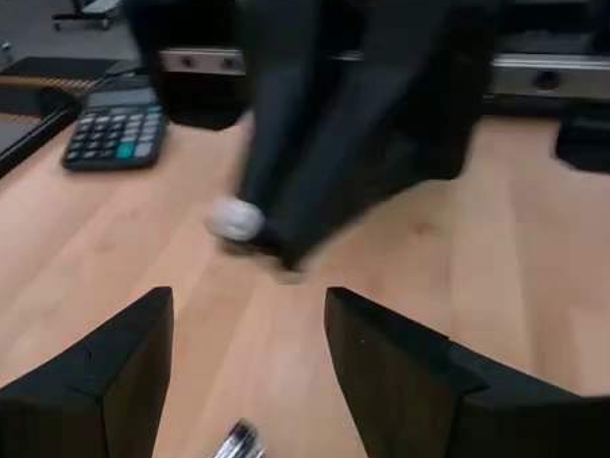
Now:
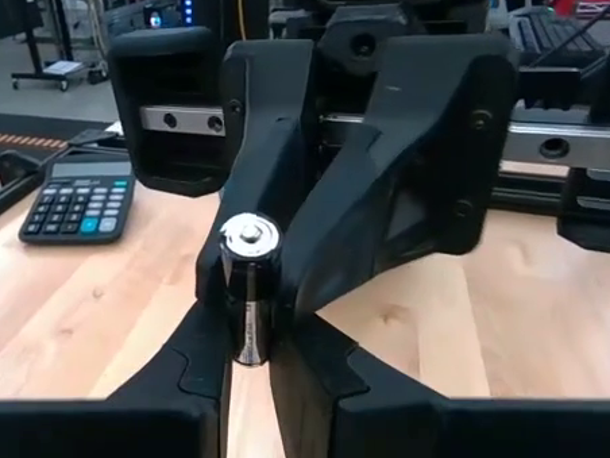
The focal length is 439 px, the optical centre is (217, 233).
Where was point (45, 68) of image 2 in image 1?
[84, 7]
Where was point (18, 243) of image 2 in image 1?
[60, 170]
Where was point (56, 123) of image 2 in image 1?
[96, 64]
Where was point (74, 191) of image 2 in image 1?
[111, 119]
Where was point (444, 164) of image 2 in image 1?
moved
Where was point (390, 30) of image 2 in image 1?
out of view
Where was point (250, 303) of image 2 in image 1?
moved
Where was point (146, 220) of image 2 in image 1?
[181, 146]
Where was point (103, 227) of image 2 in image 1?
[138, 152]
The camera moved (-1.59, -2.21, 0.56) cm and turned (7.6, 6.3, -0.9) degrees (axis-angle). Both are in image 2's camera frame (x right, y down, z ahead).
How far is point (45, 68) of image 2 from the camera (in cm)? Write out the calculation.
In image 1: (84, 7)
Lens distortion: small
With the camera's turn undone = (84, 7) rotated by (-7.6, -6.3, 0.9) degrees = (42, 67)
Disparity in x = 42 − 45 = -3 px, too small to triangulate
Depth by eye ≈ 398.2 cm
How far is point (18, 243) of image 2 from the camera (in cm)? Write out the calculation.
In image 1: (60, 170)
Lens distortion: small
With the camera's turn undone = (60, 170) rotated by (-7.6, -6.3, 0.9) degrees = (6, 224)
Disparity in y = 224 − 243 = -19 px
Pixels from centre = 224 − 233 = -9 px
Depth = (focal length × move down − pixels from centre × move ahead) / disparity = (439 × (-2.21) − (-9) × 0.56) / (-19) = (-970.19 − (-5.04)) / (-19) = -965.15 / (-19) = 50.8 cm
